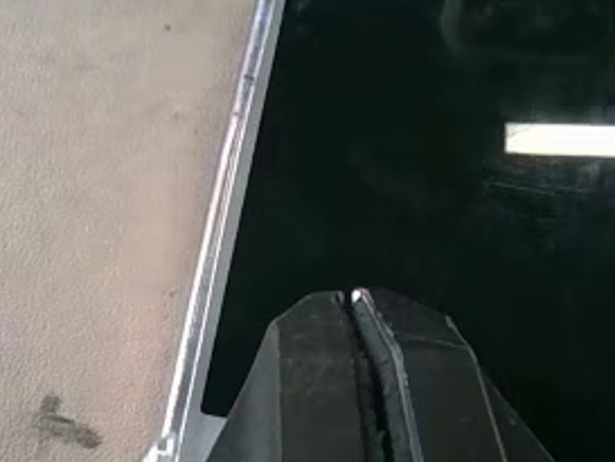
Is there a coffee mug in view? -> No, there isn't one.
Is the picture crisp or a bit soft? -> A bit soft and low in detail.
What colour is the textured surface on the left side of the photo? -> The textured surface on the left is beige.
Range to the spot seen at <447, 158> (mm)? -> 130 millimetres.
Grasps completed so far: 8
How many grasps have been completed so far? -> So far, 8 grasps have been completed.
